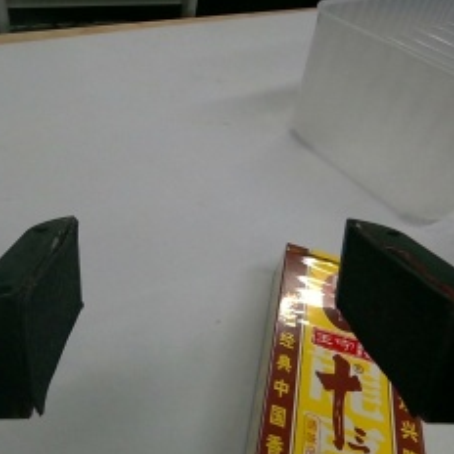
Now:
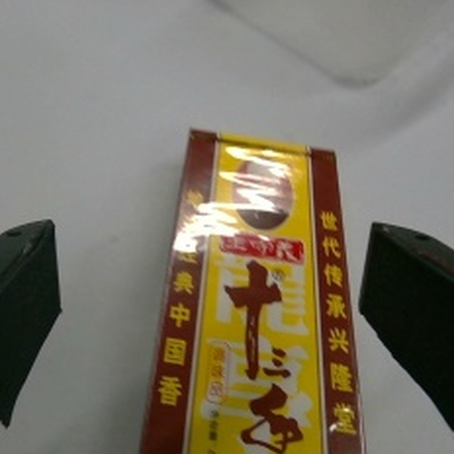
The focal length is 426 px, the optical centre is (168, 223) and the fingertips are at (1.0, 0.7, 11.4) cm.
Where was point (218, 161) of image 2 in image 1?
[309, 270]
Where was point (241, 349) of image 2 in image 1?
[330, 423]
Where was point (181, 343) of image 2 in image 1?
[282, 410]
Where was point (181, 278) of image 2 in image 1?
[281, 359]
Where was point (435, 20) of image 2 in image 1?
out of view
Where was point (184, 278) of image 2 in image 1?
[284, 360]
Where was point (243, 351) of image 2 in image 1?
[332, 426]
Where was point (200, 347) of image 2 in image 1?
[297, 416]
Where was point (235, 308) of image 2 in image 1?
[325, 390]
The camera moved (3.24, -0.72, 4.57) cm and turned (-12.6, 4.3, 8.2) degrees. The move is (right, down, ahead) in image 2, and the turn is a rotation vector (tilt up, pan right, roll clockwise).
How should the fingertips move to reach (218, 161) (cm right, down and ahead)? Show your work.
Match in image 1: (309, 270)
Lens distortion: small
With the camera's turn undone = (309, 270) rotated by (12.6, -4.3, -8.2) degrees = (273, 158)
Disparity in x = 273 - 218 = 55 px
Pixels from centre = 273 - 168 = 105 px
Depth = (focal length × move right - pixels from centre × move ahead) / disparity = (426 × 3.24 - 105 × 4.57) / 55 = (1380.24 - 479.85) / 55 = 900.39 / 55 = 16.4 cm
Right of the camera = (x - centre x) × depth / focal length = (218 - 168) × 16.4 / 426 = 1.9 cm
Down from the camera = (y - centre y) × depth / focal length = (161 - 223) × 16.4 / 426 = -2.4 cm
From the fingertips = (right, down, depth) - fingertips = (1.9, -2.4, 16.4) - (1.0, 0.7, 11.4) = (0.9, -3.1, 5.0) cm
Would closing now pinch that exact spot? no
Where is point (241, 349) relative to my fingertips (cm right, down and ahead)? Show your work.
Match in image 1: (330, 423)
Lens distortion: small
With the camera's turn undone = (330, 423) rotated by (12.6, -4.3, -8.2) degrees = (303, 295)
Disparity in x = 303 - 241 = 62 px
Pixels from centre = 303 - 168 = 135 px
Depth = (focal length × move right - pixels from centre × move ahead) / disparity = (426 × 3.24 - 135 × 4.57) / 62 = (1380.24 - 616.95) / 62 = 763.29 / 62 = 12.3 cm
Right of the camera = (x - centre x) × depth / focal length = (241 - 168) × 12.3 / 426 = 2.1 cm
Down from the camera = (y - centre y) × depth / focal length = (349 - 223) × 12.3 / 426 = 3.6 cm
From the fingertips = (right, down, depth) - fingertips = (2.1, 3.6, 12.3) - (1.0, 0.7, 11.4) = (1.1, 2.9, 0.9) cm
Would closing now pinch that exact spot? no
